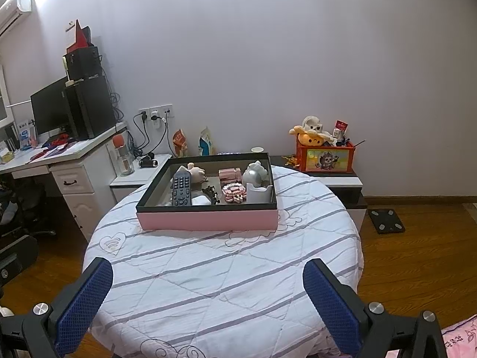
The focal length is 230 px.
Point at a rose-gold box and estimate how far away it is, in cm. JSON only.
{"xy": [230, 175], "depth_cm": 54.4}
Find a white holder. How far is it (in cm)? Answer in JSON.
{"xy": [258, 194], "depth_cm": 44.8}
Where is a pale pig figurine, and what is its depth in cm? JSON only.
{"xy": [195, 172], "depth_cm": 57.6}
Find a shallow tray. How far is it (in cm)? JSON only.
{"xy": [206, 220], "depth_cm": 43.7}
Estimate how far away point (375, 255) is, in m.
1.06
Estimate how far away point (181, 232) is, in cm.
45.6
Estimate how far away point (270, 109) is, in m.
1.28
